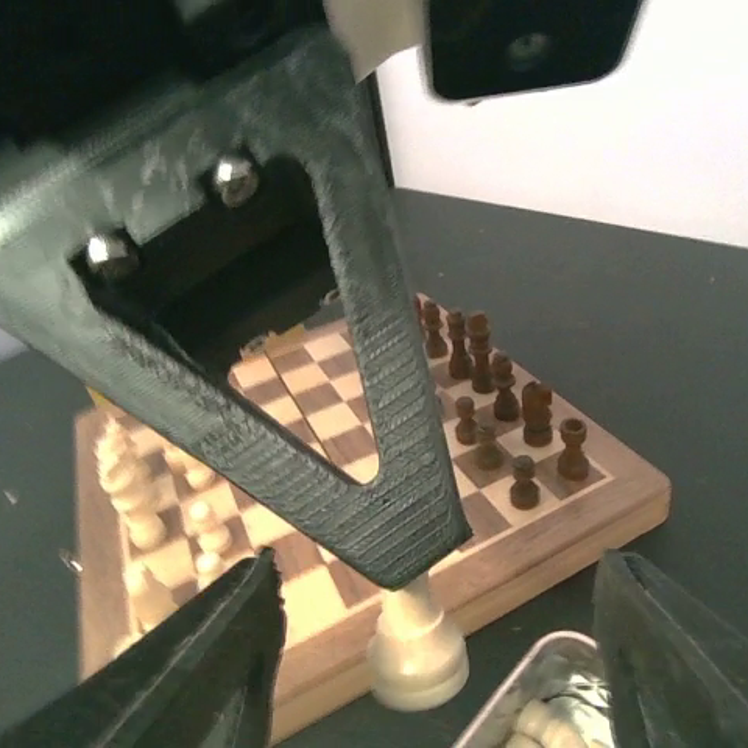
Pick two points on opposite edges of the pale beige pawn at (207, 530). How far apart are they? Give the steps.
Actual size ≈ 2.9 cm
Endpoints: (190, 506), (223, 551)
Apparent size = √((223 - 190)² + (551 - 506)²) = 56 px
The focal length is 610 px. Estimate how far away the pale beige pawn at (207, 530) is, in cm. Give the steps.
Depth = focal length · actual size / apparent size = 610 · 2.9 / 56 = 31.6 cm
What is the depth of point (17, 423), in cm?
49.2
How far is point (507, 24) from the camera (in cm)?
11.4
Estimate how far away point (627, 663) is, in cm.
8.4
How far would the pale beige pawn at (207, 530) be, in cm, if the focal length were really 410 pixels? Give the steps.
Depth = focal length · actual size / apparent size = 410 · 2.9 / 56 = 21.2 cm
